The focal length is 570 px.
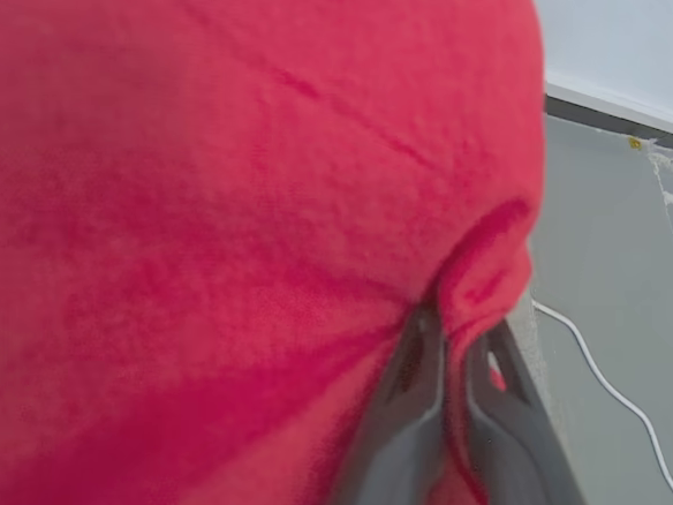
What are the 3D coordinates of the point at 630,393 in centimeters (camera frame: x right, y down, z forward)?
(38.3, 18.4, 66.7)

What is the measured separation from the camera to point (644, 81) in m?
0.69

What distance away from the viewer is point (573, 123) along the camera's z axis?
83.4cm

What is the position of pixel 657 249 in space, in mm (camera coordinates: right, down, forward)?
(498, -10, 802)

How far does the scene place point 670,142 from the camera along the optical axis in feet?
2.88

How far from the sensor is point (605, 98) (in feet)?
2.41

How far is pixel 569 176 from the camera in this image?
2.574 feet

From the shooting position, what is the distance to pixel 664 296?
0.77 m

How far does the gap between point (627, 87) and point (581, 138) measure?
0.13 meters

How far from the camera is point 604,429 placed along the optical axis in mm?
633

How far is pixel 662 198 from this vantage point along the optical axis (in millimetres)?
860

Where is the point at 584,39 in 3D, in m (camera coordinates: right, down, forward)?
(0.284, -0.250, 0.624)

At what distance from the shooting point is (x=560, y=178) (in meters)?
0.78
